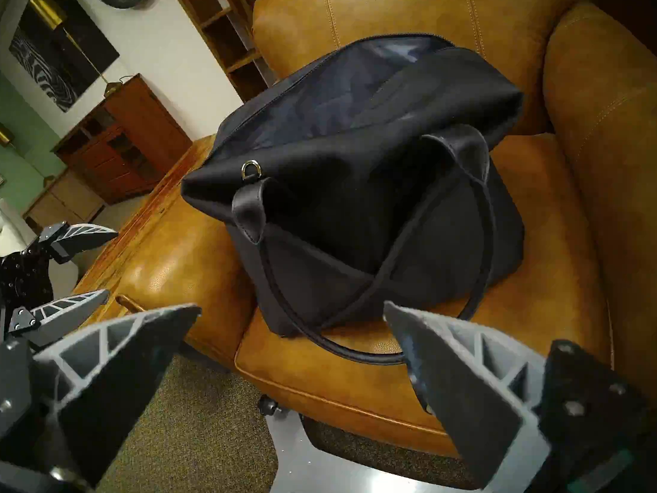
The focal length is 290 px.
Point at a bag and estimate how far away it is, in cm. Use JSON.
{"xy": [352, 183], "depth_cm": 25.0}
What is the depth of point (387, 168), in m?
0.244
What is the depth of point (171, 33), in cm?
189.3
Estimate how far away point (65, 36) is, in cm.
214.6
